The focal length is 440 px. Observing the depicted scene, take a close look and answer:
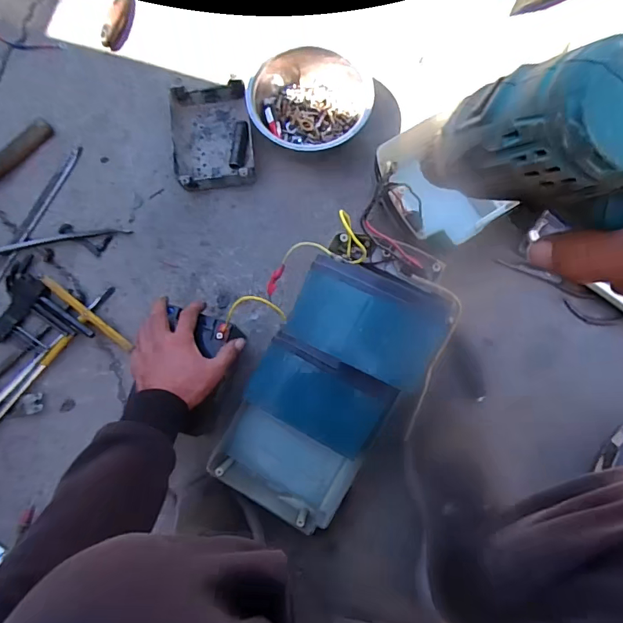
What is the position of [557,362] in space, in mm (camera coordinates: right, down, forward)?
(363, 76, 651)

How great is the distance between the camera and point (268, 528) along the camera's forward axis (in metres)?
0.585

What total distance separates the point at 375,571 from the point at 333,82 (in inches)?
28.91

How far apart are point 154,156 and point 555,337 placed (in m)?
0.684

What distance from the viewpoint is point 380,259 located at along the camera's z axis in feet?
1.957

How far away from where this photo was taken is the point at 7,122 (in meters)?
0.751

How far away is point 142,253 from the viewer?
2.257 ft

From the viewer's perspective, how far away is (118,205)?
708 mm

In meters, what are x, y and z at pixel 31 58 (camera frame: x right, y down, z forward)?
(-0.494, -0.447, 0.779)

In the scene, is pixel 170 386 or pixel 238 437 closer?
pixel 170 386

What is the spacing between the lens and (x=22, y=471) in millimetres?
633

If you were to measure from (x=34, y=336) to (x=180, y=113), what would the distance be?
1.347 ft

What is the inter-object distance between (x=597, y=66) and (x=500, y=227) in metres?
0.548

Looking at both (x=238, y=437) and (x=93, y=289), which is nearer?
(x=238, y=437)

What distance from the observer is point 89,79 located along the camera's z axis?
0.771 metres

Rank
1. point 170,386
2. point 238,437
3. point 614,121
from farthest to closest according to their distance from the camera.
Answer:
1. point 238,437
2. point 170,386
3. point 614,121

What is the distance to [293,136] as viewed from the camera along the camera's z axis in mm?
703

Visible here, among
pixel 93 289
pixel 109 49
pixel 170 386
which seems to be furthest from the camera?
pixel 109 49

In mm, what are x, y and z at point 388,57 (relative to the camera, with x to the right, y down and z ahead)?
(131, -433, 750)

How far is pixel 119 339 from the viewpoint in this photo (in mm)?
654

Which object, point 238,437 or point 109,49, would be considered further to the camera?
point 109,49

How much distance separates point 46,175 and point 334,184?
0.467 metres

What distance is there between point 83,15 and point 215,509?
860 millimetres
